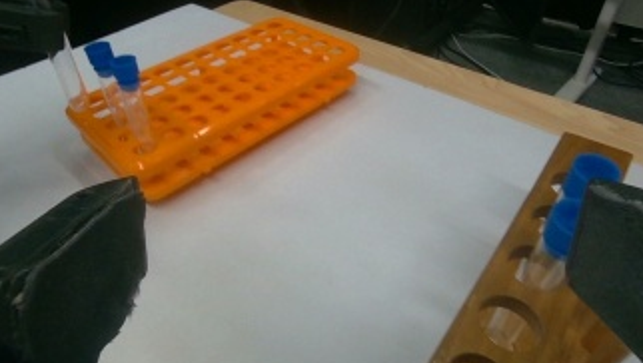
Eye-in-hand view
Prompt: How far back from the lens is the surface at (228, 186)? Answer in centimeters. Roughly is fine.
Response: 35

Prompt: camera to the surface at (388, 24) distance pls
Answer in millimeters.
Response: 1609

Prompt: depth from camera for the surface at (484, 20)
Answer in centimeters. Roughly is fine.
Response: 204

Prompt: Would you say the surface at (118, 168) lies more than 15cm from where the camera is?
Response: yes

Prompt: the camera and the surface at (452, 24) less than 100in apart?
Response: yes

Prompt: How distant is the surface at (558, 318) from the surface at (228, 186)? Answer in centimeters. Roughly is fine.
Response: 25

